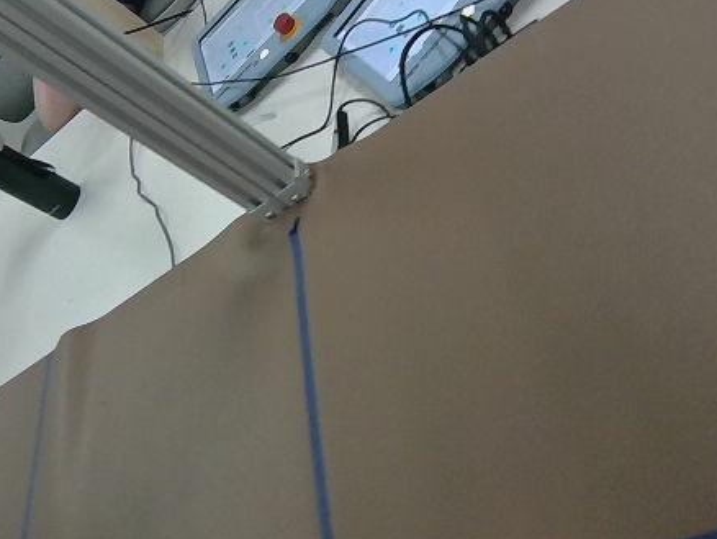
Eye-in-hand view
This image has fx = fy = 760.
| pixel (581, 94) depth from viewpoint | 0.54 m |
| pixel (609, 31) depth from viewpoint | 0.55 m |
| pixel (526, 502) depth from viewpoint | 0.44 m |
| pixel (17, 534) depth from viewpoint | 0.78 m |
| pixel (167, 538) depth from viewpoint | 0.63 m |
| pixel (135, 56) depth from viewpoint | 0.55 m |
